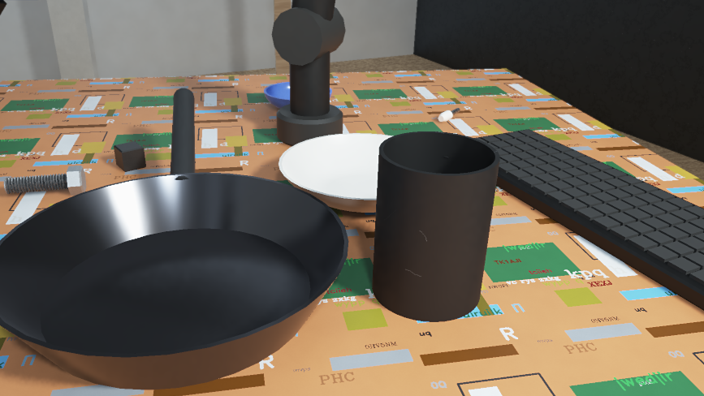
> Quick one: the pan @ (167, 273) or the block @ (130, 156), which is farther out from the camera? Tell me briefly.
Comparing the block @ (130, 156) with the pan @ (167, 273), the object at greater depth is the block.
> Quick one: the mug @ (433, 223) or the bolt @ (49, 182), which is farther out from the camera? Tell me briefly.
Comparing the bolt @ (49, 182) with the mug @ (433, 223), the object at greater depth is the bolt.
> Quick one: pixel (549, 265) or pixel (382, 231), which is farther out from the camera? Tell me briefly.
Comparing pixel (382, 231) with pixel (549, 265), the object at greater depth is pixel (549, 265).
